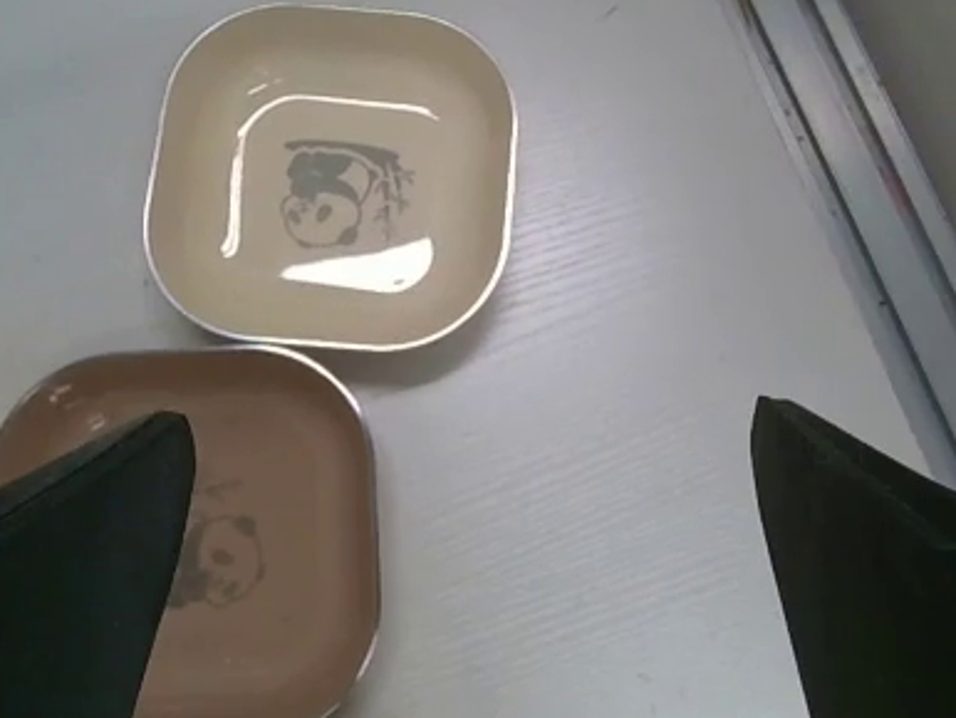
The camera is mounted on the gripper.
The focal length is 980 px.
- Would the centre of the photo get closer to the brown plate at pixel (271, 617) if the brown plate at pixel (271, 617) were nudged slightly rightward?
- yes
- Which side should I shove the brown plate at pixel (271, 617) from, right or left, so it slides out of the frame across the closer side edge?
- right
